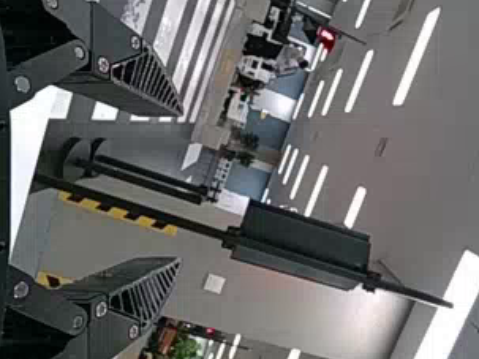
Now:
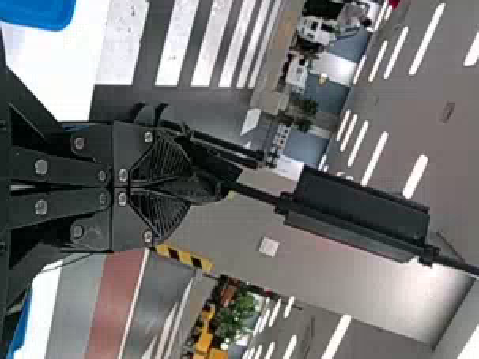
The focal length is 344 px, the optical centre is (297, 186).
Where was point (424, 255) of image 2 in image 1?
[367, 281]
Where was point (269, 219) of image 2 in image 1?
[215, 254]
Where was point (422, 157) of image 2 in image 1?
[361, 188]
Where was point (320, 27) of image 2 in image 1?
[260, 66]
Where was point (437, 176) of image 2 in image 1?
[374, 206]
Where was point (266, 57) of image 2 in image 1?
[207, 93]
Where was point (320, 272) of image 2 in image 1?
[267, 307]
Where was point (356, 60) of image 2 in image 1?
[295, 97]
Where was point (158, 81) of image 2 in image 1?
[95, 115]
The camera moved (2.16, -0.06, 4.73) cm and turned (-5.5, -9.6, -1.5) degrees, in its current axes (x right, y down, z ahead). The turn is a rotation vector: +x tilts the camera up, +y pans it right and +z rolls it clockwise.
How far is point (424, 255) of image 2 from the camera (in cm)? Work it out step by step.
Match in image 1: (367, 281)
Lens distortion: small
Without the rotation = (367, 281) rotated by (5.5, 9.6, 1.5) degrees = (425, 253)
Parallax in y = 253 - 255 = -2 px, too small to triangulate
Depth by eye ~ 164.3 cm
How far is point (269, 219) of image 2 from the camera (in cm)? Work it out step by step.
Match in image 1: (215, 254)
Lens distortion: small
Without the rotation = (215, 254) rotated by (5.5, 9.6, 1.5) degrees = (274, 218)
Parallax in x = 274 - 269 = 5 px, too small to triangulate
Depth by eye ~ 242.9 cm
